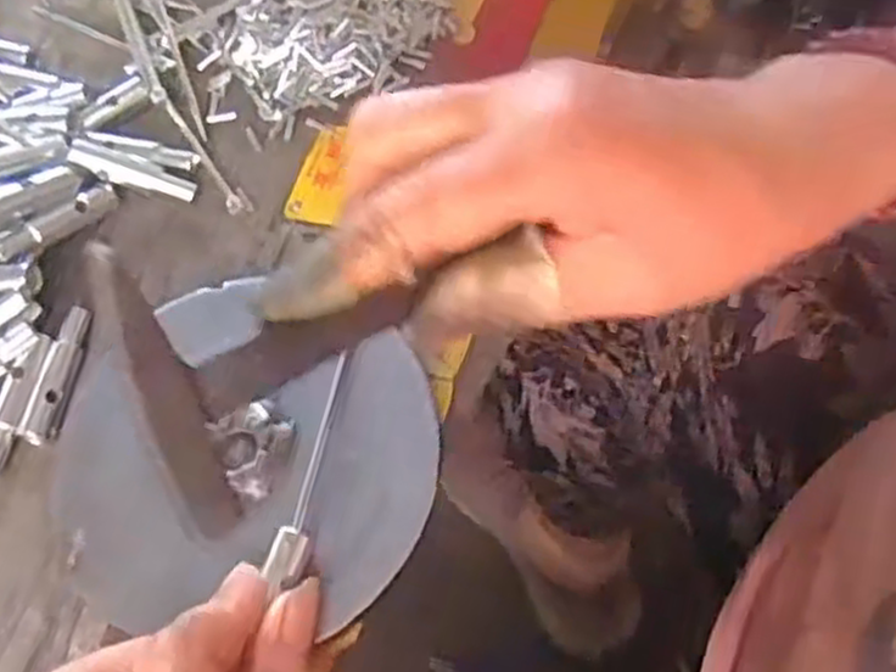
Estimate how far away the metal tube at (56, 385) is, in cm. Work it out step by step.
Endpoints: (77, 305), (26, 444)
Actual size ≈ 5.3 cm
Size in pixels = √((77 - 26)² + (444 - 305)²) = 148 px
Focal length ≈ 910 px
Distance from the camera = focal length × actual size / size in pixels = 910 × 5.3 / 148 = 32.6 cm
